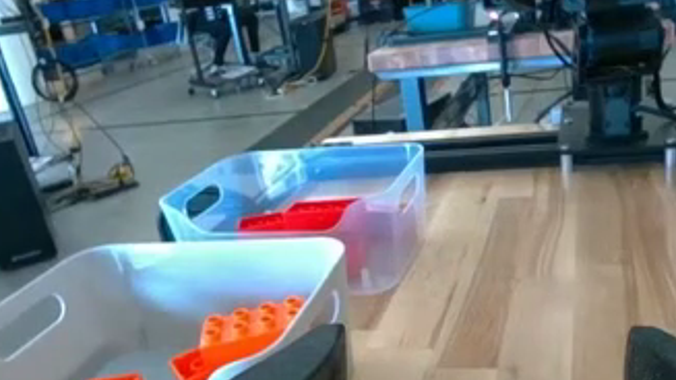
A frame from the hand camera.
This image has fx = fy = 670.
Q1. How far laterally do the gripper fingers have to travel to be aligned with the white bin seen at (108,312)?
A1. 23.7 cm left.

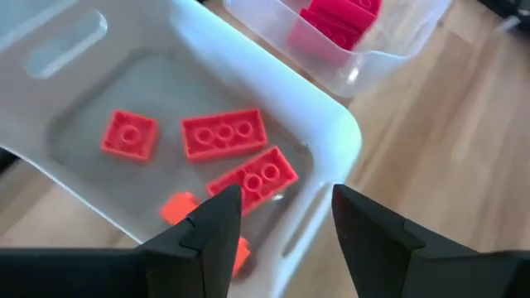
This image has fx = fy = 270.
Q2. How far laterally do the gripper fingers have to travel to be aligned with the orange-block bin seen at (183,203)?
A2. 6.7 cm left.

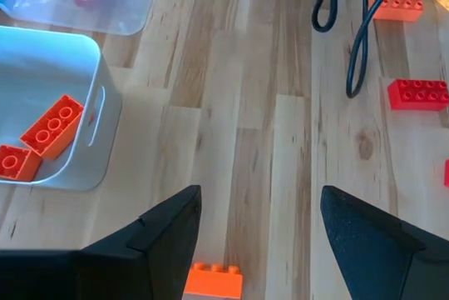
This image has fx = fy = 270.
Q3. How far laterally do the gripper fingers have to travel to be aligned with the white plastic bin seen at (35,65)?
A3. 23.5 cm left.

